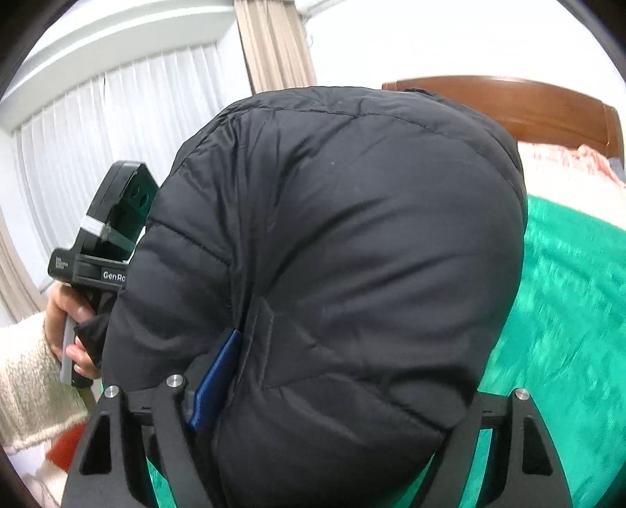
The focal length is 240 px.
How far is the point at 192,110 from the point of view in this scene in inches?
77.38

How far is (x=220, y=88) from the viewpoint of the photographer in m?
2.008

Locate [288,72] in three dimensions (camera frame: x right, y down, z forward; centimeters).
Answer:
(-26.9, -195.6, 178.0)

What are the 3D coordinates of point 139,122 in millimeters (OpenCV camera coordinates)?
(-1836, -1525, 1640)

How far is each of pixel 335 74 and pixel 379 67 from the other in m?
0.543

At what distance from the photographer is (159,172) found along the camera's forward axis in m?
2.009

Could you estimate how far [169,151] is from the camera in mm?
2013

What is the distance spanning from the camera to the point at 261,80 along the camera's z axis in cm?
169.3

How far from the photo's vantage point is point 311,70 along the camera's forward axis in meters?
1.897

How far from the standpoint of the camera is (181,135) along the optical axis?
6.665ft

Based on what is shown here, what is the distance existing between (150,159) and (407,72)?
2.562 metres

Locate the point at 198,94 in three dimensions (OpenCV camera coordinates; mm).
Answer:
(-1298, -1935, 1904)

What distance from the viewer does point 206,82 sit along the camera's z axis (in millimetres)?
1870

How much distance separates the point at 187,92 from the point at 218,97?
0.393 meters

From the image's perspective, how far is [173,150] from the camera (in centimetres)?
204.4
